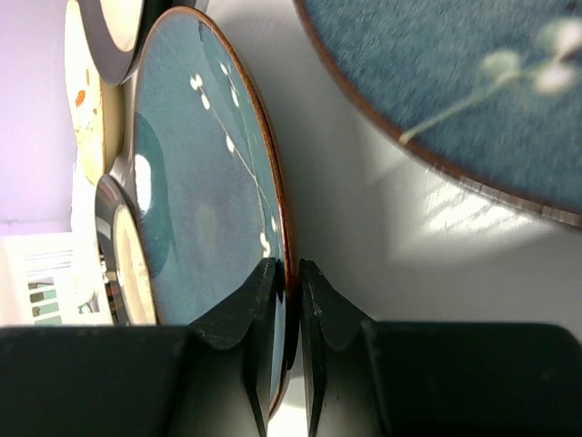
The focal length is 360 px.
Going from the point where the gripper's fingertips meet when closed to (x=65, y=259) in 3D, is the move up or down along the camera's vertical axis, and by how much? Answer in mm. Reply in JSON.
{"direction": "down", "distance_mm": 44}

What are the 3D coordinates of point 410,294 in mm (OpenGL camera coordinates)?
(41, -26, -121)

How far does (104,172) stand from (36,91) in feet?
0.958

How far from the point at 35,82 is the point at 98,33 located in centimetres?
30.1

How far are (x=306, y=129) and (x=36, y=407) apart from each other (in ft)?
0.443

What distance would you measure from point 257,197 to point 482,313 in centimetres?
10.8

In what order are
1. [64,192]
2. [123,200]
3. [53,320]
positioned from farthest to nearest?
[64,192] > [53,320] > [123,200]

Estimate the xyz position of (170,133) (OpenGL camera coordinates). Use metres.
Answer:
(-0.077, 0.055, -0.233)

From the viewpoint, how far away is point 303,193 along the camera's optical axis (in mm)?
158

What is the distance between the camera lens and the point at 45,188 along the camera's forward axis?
31.04 inches

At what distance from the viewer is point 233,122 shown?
0.594 ft

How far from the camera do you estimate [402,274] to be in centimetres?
12.2

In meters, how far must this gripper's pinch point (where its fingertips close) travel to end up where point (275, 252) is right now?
0.015

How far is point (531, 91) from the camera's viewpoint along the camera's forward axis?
0.248 feet

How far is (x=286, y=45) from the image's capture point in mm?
153

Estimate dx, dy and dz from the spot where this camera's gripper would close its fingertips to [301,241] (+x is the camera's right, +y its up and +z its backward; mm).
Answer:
(6, 10, -15)

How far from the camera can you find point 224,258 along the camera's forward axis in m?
0.214

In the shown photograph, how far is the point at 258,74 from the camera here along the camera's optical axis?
17.2 centimetres

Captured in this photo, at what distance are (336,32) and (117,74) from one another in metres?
0.233

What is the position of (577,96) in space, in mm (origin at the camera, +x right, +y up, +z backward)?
(57, 24, -70)

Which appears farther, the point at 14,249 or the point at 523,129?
the point at 14,249

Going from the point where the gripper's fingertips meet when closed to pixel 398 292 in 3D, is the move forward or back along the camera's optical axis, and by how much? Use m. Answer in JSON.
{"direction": "back", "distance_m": 0.025}

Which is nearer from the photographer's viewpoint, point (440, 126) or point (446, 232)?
point (440, 126)

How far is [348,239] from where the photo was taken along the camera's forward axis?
140 millimetres

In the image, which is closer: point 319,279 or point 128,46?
point 319,279

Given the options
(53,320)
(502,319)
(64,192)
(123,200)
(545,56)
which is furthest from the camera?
(64,192)

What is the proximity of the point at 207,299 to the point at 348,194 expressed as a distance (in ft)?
0.448
